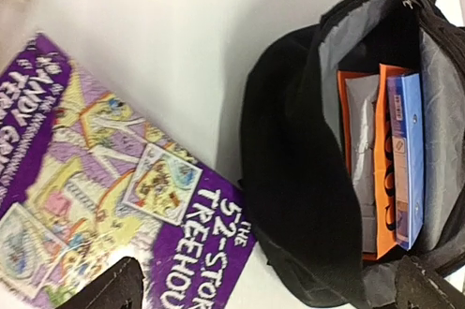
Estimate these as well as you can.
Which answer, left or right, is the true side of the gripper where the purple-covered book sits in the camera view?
left

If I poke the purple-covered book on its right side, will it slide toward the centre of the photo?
no

